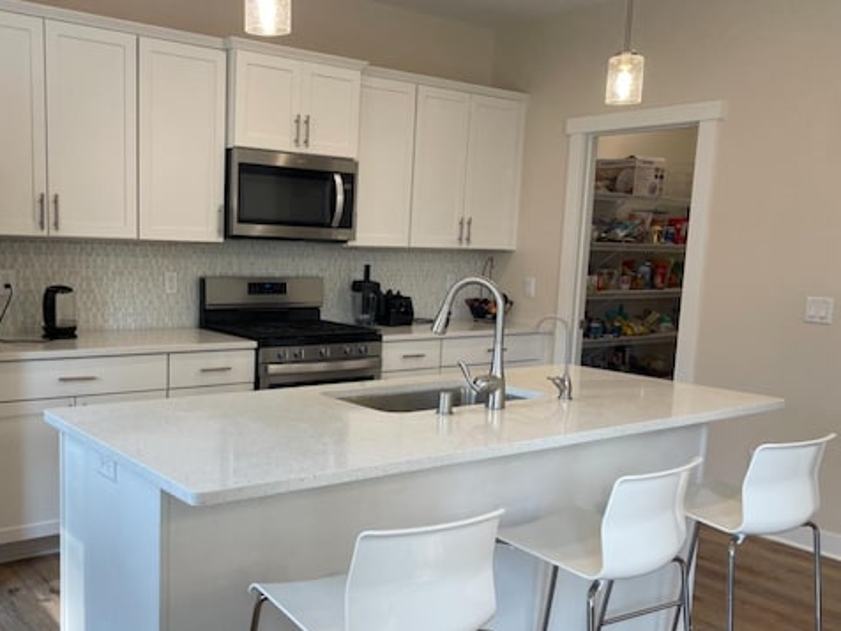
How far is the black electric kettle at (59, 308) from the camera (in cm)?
355.4
